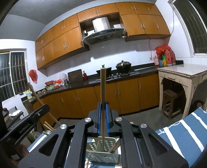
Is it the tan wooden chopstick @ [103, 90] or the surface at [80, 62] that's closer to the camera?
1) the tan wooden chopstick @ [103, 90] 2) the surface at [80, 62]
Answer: 1)
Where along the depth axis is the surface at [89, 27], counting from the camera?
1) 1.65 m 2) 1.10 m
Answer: 1)
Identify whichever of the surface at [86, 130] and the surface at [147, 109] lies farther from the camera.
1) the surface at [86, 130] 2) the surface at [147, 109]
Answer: 2)
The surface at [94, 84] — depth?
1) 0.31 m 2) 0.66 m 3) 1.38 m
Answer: 3)
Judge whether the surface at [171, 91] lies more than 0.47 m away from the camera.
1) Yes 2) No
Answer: 1)
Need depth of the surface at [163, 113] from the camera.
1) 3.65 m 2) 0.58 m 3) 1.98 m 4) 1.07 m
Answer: 4)
